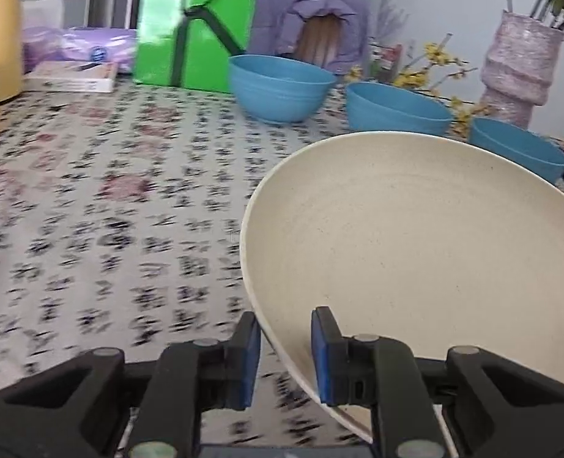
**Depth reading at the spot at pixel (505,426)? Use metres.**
0.062

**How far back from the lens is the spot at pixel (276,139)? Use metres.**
0.568

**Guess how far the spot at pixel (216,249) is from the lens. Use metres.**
0.350

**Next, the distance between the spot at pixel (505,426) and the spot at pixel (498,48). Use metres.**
0.826

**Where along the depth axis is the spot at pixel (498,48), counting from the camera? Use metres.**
0.716

